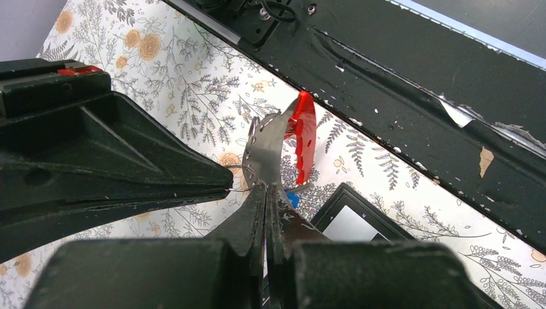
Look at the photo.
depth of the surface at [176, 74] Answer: around 14.7 inches
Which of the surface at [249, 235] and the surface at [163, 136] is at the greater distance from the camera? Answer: the surface at [163, 136]
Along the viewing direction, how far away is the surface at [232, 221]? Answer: around 3.6 inches
